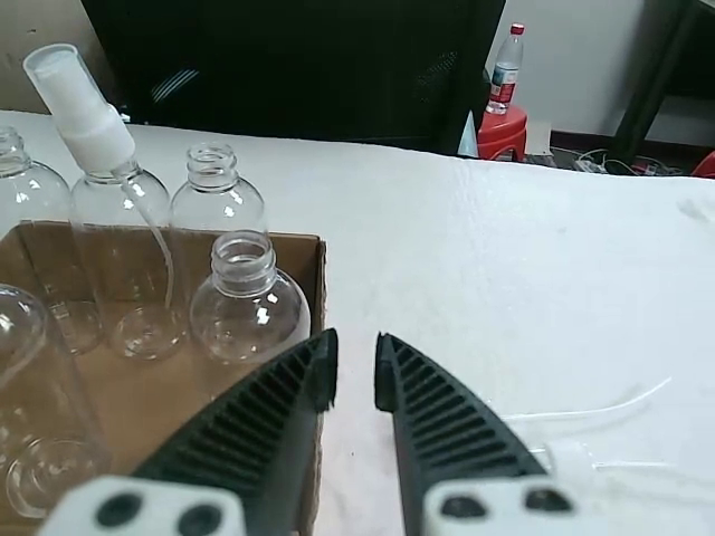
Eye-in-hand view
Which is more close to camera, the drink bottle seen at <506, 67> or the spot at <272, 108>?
The spot at <272, 108>
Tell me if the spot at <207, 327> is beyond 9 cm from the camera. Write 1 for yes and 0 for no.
1
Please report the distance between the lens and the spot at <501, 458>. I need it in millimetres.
88 mm
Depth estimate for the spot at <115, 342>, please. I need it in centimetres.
25.4 cm
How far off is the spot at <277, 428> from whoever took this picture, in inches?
3.7 in
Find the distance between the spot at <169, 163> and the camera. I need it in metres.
0.397 m
